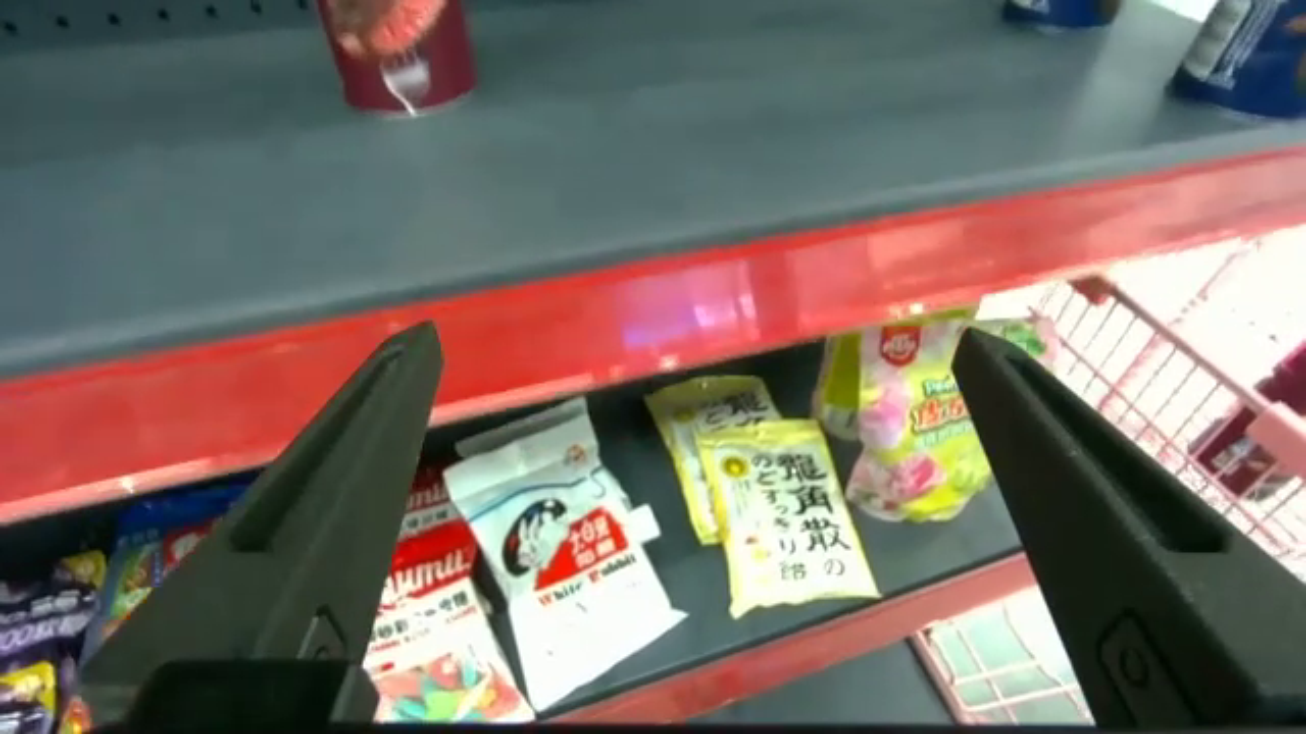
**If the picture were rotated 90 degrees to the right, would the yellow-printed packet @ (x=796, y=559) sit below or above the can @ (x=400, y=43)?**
below

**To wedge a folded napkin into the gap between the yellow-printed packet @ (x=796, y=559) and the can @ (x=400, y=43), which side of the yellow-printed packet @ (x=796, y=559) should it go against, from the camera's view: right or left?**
left

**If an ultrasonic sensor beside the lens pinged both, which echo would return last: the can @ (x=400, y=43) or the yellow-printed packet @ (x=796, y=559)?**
the yellow-printed packet

